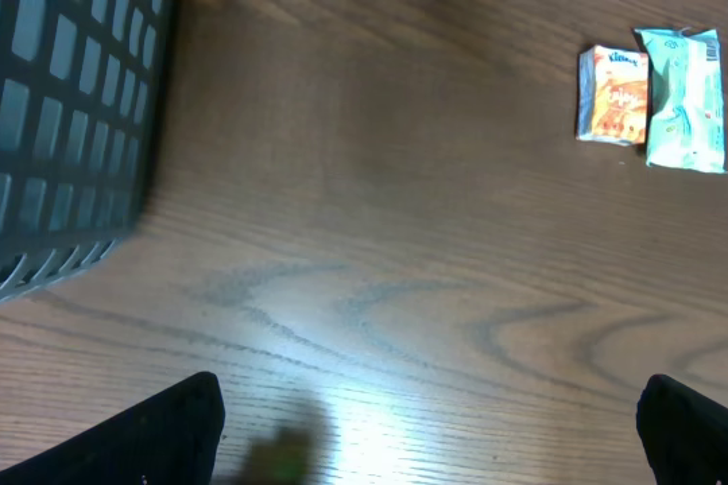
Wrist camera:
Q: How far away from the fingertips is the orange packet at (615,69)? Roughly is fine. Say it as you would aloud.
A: Three hundred forty-nine millimetres
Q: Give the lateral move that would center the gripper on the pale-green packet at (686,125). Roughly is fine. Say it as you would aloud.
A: Two hundred twenty-six millimetres right
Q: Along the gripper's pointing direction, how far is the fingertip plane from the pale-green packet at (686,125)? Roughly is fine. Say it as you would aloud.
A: Three hundred fifteen millimetres
